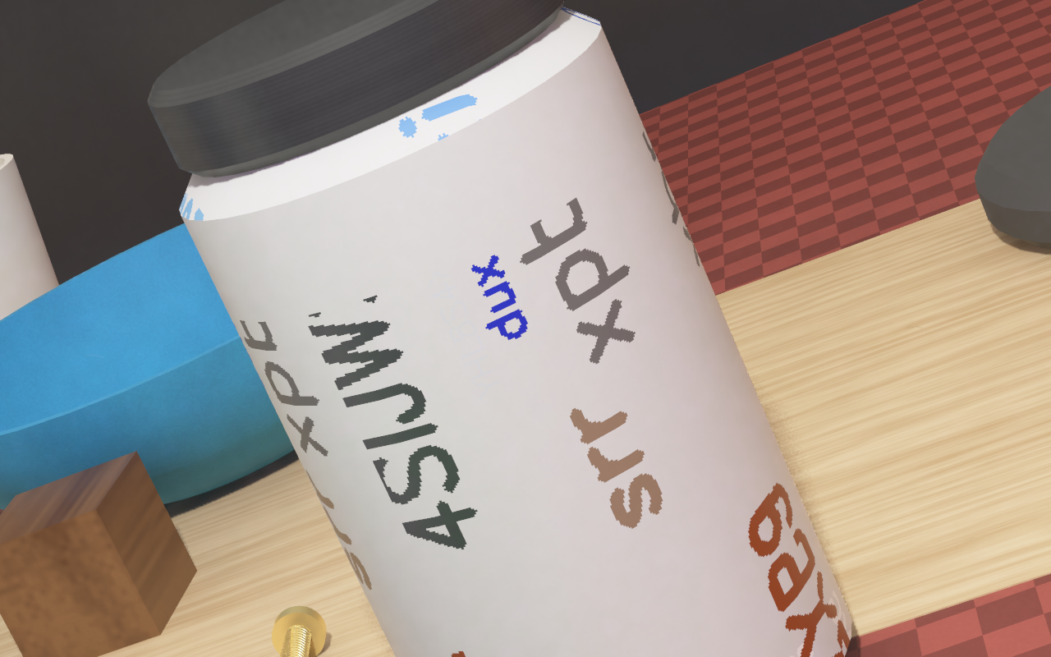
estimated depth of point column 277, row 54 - 14.2 inches.
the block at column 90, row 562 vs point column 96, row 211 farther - Point column 96, row 211.
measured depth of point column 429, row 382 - 14.5 inches.
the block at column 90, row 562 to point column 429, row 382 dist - 8.7 inches.
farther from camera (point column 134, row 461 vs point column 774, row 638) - Point column 134, row 461.
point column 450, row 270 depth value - 14.2 inches.
